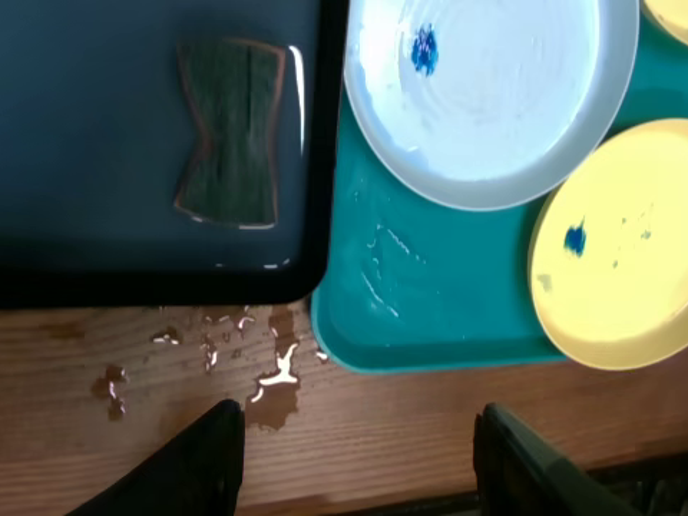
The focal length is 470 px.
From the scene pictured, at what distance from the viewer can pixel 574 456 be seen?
0.413m

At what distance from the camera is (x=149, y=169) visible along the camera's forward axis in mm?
249

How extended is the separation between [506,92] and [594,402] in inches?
11.11

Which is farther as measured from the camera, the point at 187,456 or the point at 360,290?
the point at 360,290

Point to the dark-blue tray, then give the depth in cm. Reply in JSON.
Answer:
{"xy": [46, 159], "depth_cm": 23.6}

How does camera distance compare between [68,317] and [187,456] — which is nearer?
[187,456]

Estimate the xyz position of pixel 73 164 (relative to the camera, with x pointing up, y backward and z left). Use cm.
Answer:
(4.7, -23.9, 13.6)

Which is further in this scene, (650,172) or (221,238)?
(650,172)

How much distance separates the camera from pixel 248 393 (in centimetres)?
31.3

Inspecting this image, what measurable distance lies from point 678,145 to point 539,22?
13.6 cm

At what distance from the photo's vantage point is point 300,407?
32.6 cm

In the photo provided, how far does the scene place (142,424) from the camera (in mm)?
300

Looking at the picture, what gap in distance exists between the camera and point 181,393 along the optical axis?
30.1 cm

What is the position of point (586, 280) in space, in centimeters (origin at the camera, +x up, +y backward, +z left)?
(-1.7, -34.1, -18.2)

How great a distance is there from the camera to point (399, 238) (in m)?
0.301

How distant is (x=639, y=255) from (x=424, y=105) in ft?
0.687

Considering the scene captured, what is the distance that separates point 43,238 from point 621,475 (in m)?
0.504

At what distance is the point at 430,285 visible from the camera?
0.319m
